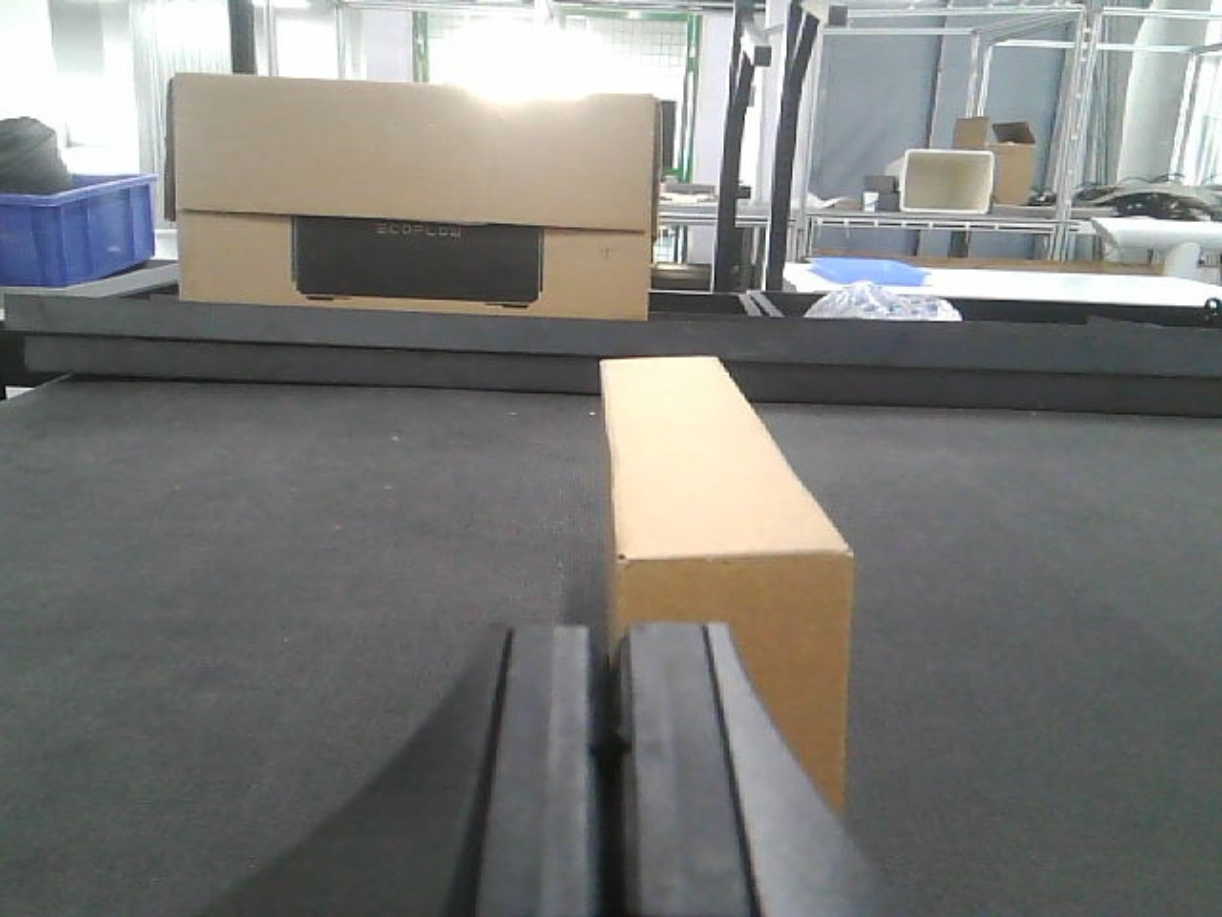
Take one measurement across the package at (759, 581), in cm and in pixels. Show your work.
True span ≈ 6.0 cm
Edges: (610, 586), (852, 579)
Span in the image = √((852 − 610)² + (586 − 579)²) = 242 px
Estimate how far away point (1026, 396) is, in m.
0.96
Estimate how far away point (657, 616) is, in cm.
23.6
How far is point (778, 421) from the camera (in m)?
0.89
